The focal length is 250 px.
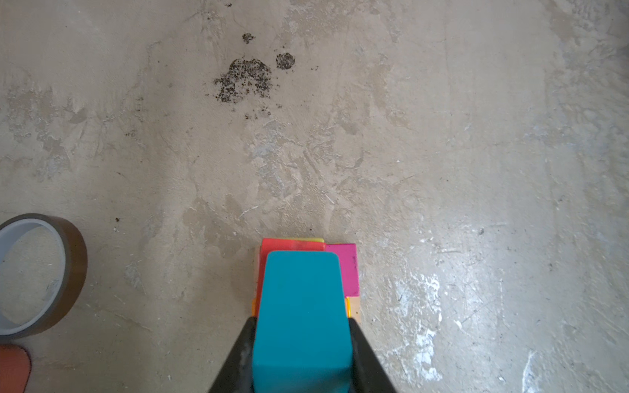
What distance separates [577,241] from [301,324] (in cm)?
22.5

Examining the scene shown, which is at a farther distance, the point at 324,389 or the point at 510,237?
the point at 510,237

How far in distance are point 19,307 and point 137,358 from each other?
0.379ft

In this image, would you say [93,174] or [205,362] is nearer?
[205,362]

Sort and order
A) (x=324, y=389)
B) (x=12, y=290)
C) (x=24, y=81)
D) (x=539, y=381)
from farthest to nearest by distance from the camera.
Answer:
(x=24, y=81), (x=12, y=290), (x=539, y=381), (x=324, y=389)

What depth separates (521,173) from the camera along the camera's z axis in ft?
0.682

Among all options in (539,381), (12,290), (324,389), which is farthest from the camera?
(12,290)

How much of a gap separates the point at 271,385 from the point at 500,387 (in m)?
0.179

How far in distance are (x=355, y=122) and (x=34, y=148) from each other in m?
0.314

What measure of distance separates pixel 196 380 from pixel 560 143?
32.9 cm

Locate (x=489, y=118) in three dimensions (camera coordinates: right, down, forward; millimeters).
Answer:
(147, -62, 219)

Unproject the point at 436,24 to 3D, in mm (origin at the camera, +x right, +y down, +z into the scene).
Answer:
(115, -153, 242)

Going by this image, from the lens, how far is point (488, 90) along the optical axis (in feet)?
0.738

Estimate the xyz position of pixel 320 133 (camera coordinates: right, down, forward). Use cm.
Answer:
(0.5, -5.2, 22.2)

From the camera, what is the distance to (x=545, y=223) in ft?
0.652

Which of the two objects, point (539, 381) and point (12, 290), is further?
point (12, 290)

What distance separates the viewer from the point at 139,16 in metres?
0.263

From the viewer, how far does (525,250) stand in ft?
0.639

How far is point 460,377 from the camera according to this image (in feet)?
0.584

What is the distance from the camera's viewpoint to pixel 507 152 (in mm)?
212

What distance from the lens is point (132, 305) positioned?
0.640 ft

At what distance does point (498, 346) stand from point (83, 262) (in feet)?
1.059

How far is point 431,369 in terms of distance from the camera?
180 mm
